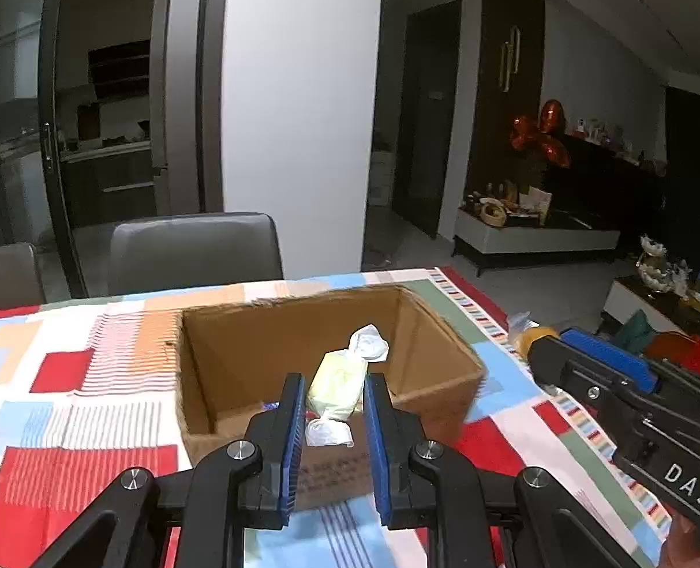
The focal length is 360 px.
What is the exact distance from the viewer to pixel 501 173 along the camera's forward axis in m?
2.468

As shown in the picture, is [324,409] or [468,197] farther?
[468,197]

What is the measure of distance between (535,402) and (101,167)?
3.533 metres

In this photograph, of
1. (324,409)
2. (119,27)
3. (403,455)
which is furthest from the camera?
(119,27)

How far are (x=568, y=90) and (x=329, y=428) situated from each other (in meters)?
3.375

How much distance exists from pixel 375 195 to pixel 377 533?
3.549 metres

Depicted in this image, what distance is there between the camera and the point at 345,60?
1.156 meters

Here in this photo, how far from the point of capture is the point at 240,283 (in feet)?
2.114

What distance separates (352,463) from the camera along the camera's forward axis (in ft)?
0.826

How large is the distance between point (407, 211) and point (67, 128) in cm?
364.5

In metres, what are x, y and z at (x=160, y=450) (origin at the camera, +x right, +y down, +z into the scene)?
(-0.205, 0.181, 0.316)

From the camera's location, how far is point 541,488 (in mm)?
60

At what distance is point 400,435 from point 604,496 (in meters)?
0.404

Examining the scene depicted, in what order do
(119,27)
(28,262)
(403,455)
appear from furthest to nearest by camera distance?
(119,27) > (28,262) > (403,455)

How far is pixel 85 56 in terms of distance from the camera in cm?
207.1

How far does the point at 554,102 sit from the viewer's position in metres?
2.217

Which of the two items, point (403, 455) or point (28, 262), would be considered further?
point (28, 262)

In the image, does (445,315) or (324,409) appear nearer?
(324,409)

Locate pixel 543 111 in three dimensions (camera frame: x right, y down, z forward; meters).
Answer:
(1.564, -1.388, 2.291)

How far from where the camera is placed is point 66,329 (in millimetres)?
464

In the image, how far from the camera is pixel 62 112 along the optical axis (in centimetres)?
236.6

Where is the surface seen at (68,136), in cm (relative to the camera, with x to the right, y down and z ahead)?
(-284.2, -154.6, 253.4)

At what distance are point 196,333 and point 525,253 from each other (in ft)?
9.098
